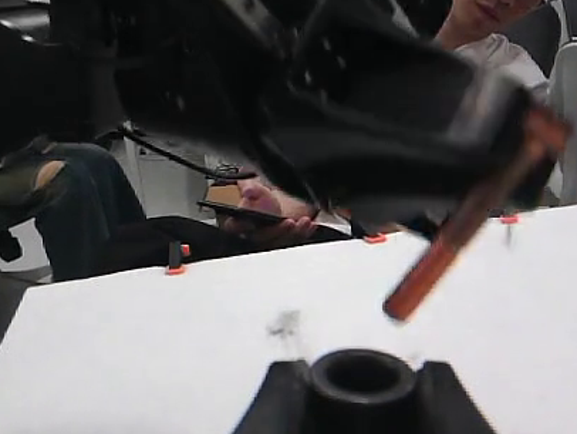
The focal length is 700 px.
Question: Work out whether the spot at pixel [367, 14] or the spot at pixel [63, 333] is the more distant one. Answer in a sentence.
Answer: Between the spot at pixel [367, 14] and the spot at pixel [63, 333], the one lying at greater depth is the spot at pixel [63, 333].

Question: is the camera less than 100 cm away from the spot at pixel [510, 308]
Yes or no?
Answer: yes

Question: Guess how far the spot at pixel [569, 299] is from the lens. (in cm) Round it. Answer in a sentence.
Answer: The distance from the camera to the spot at pixel [569, 299] comes out to 53 cm.

